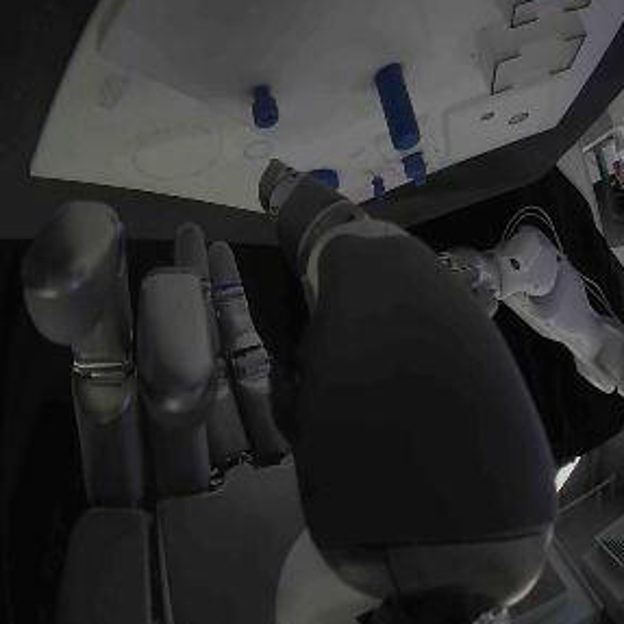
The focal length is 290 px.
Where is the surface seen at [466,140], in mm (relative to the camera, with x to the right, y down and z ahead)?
(172, -149, 274)

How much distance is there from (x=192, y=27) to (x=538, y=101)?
0.297 metres

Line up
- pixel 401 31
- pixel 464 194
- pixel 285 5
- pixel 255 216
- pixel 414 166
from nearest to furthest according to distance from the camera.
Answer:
pixel 285 5 < pixel 401 31 < pixel 414 166 < pixel 255 216 < pixel 464 194

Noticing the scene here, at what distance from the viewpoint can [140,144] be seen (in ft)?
0.496

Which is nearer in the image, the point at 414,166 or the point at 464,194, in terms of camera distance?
the point at 414,166

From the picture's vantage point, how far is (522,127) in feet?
0.854

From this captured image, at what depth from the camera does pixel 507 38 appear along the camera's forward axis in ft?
0.374

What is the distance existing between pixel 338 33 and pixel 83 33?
109 millimetres

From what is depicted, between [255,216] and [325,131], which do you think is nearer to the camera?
[325,131]

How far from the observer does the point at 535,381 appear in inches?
46.13

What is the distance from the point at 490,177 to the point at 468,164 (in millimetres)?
147

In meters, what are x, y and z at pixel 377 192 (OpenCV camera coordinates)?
(0.074, -0.107, 0.311)

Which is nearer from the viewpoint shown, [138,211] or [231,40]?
[231,40]

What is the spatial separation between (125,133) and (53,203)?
0.089 meters

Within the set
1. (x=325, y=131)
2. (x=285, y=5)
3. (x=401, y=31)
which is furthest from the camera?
(x=325, y=131)

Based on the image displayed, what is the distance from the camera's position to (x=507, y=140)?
290 mm

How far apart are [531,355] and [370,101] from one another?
4.821 ft

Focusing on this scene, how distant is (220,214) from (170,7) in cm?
25.3

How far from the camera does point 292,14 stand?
0.090m

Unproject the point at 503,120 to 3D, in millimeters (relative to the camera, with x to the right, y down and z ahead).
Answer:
(194, -151, 231)

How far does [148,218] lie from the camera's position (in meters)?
0.257

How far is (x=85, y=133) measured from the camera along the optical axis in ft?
0.398

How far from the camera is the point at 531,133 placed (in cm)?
28.5
